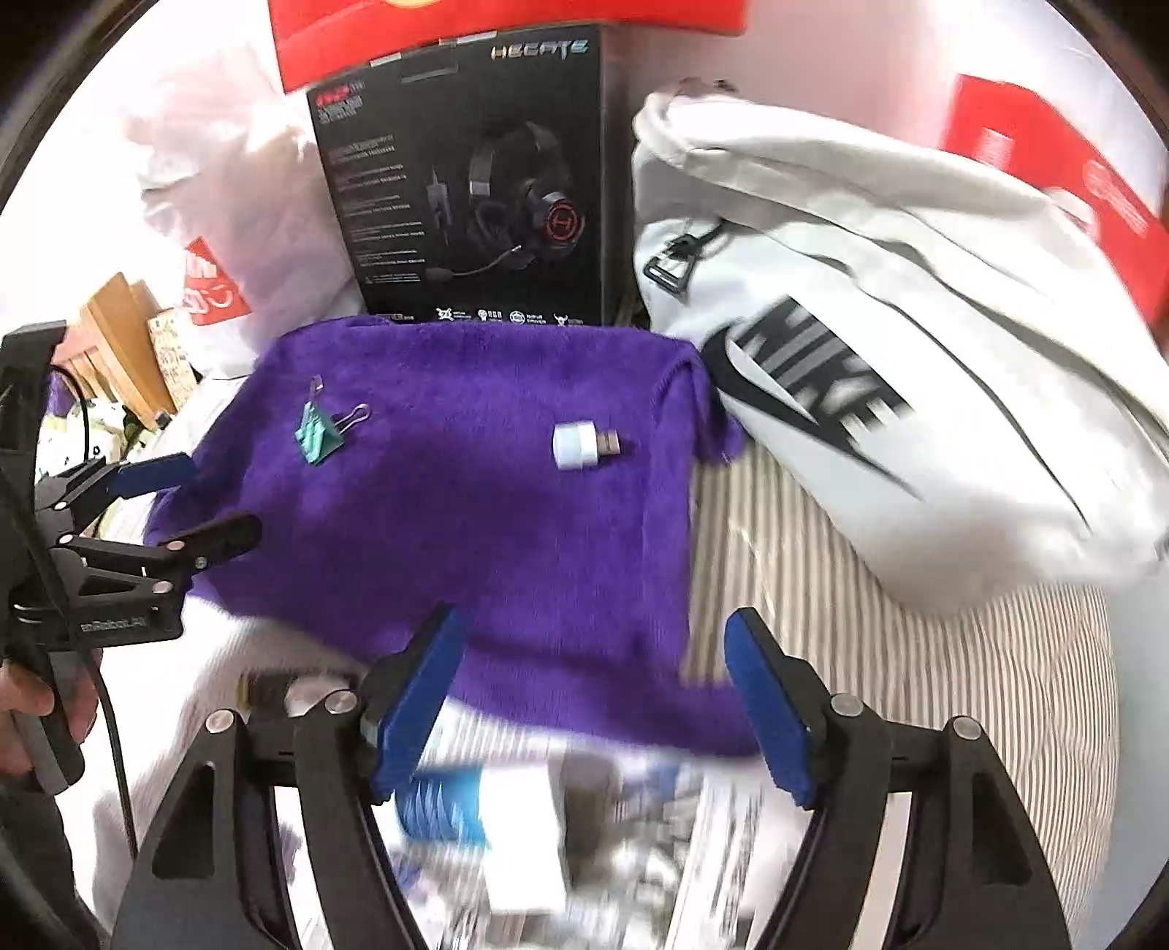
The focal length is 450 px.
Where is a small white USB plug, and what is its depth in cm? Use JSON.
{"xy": [581, 446], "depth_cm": 23.6}
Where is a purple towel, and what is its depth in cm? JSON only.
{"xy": [476, 513], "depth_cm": 23.4}
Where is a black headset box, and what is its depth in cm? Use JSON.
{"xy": [476, 189], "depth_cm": 23.4}
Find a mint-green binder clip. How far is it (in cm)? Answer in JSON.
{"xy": [318, 432], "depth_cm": 25.0}
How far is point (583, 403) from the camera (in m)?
0.273
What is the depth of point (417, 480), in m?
0.248
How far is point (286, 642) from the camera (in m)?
0.193
